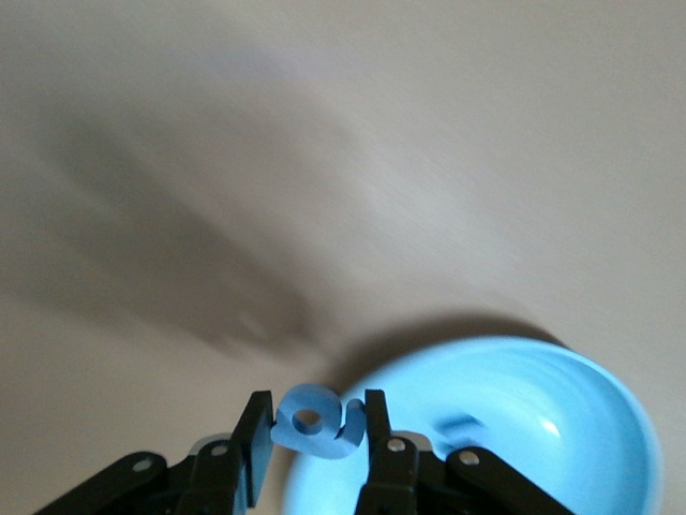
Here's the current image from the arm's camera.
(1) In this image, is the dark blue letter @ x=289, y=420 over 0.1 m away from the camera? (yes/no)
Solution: yes
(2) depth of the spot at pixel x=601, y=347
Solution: 0.224 m
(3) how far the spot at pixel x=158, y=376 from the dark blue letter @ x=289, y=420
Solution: 0.095 m
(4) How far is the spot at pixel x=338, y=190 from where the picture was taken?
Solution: 0.191 m
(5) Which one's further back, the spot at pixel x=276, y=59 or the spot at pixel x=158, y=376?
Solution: the spot at pixel x=158, y=376
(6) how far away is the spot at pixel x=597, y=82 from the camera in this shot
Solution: 0.190 m
